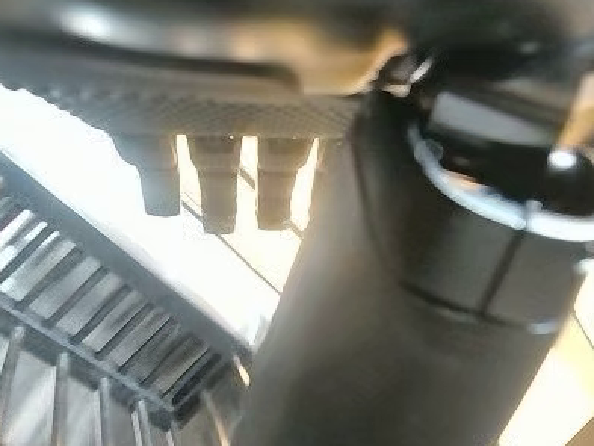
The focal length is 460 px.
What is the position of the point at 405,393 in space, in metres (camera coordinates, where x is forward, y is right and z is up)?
(0.059, 0.014, -0.023)

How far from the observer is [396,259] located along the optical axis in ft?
0.176

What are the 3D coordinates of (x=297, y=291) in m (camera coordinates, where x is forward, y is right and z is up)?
(0.066, 0.000, -0.010)

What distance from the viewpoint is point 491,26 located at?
5.0cm

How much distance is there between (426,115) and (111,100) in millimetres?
44

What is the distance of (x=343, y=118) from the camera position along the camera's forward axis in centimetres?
7.0

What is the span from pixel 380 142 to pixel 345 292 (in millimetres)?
19

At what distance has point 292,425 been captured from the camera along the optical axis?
0.068 m

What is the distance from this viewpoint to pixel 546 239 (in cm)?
4.9

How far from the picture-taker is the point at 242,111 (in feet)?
0.227

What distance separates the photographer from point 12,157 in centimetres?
25.4

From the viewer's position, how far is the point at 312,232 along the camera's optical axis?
0.212 feet

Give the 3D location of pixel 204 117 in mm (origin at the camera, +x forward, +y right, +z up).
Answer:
(72, -14, 16)

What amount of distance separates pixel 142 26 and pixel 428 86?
33 mm

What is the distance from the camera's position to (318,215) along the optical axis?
0.064 m

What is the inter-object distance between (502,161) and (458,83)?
1.1 centimetres

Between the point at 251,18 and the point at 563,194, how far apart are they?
4.0 centimetres

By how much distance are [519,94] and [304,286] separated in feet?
0.114
